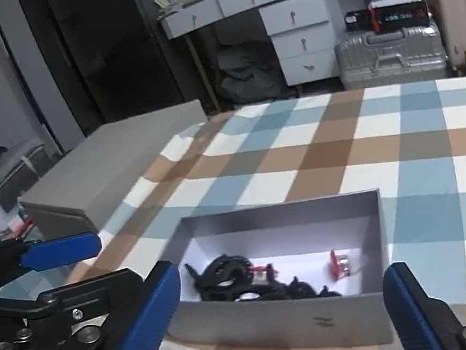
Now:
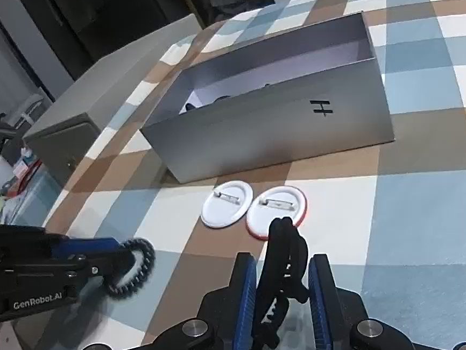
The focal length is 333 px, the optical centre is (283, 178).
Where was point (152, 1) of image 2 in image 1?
[160, 57]
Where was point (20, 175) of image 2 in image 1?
[15, 229]
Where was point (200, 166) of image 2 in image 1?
[199, 336]
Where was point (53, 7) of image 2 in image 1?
[63, 47]
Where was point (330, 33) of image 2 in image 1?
[340, 206]
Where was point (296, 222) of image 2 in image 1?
out of view
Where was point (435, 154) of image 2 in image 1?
out of view
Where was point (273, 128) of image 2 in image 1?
[273, 328]
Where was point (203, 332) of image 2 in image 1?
on the gripper
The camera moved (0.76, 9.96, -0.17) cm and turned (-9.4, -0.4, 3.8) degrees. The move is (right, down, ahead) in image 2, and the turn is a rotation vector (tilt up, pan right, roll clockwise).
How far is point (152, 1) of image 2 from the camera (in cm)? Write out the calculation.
Same point in image 1: (160, 57)
Lens distortion: too large to triangulate
Estimated depth: about 170.9 cm
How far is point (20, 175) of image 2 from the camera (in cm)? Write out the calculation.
Same point in image 1: (15, 229)
Lens distortion: too large to triangulate
Estimated depth: about 84.7 cm
